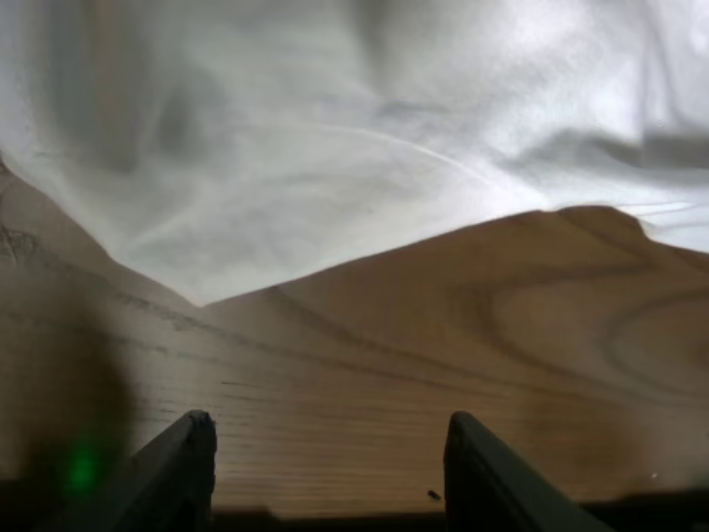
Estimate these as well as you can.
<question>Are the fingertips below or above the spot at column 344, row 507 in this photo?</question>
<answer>The fingertips appear above the spot at column 344, row 507 in the photo.</answer>
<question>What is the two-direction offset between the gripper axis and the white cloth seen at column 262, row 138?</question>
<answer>Go 17mm to the left and 44mm up.</answer>
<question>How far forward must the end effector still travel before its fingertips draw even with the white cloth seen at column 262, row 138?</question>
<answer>73mm or so.</answer>
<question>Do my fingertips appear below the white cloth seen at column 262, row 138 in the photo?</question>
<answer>Yes.</answer>
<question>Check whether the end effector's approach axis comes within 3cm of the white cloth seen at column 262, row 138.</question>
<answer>No</answer>
